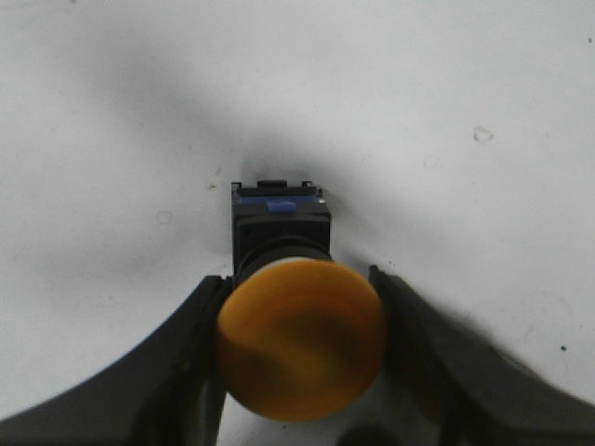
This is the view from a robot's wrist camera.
narrower than 49mm, the yellow button? (Y/N) Y
Tell me the distance from the camera to the yellow button. No need to be exact. 94mm
